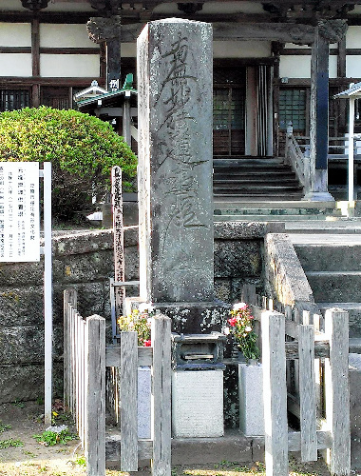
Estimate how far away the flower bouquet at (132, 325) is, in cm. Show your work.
Endpoints: (138, 309), (138, 345)
Physical span ≈ 27.6 cm
Apparent span = 345 − 309 = 36 px
Focal length ≈ 750 px
Distance from the camera = focal length × physical span ÷ apparent span = 750 × 27.6 ÷ 36 = 575.0 cm
